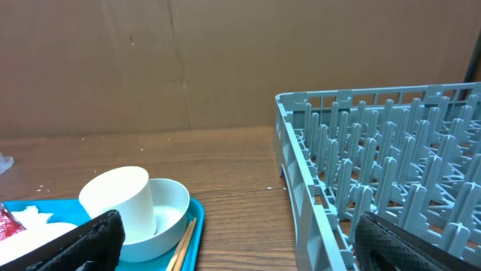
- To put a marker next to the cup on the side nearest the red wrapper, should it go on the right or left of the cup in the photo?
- left
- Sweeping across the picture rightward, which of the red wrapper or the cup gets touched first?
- the red wrapper
